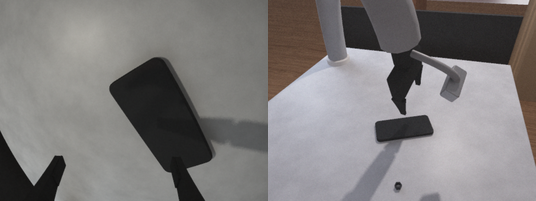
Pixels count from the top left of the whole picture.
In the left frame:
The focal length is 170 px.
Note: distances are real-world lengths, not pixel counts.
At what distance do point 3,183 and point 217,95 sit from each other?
627 mm

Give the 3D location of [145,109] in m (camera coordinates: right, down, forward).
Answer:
(0.013, 0.009, 0.177)

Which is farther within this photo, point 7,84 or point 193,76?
point 7,84

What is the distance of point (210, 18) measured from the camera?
0.128 m

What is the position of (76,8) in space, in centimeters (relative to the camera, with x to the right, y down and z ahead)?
(-6.4, -10.4, 15.9)

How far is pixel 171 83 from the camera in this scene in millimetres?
158

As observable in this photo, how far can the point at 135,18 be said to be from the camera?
5.84 inches

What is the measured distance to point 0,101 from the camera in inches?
10.97

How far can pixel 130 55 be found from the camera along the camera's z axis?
0.166 meters

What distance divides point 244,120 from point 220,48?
0.274ft

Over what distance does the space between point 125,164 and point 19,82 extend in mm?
224

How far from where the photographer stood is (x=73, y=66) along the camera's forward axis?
19.1 cm

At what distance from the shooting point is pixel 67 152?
266mm

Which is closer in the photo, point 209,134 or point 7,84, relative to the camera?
point 209,134

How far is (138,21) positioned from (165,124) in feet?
0.364

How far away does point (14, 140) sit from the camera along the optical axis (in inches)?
12.88
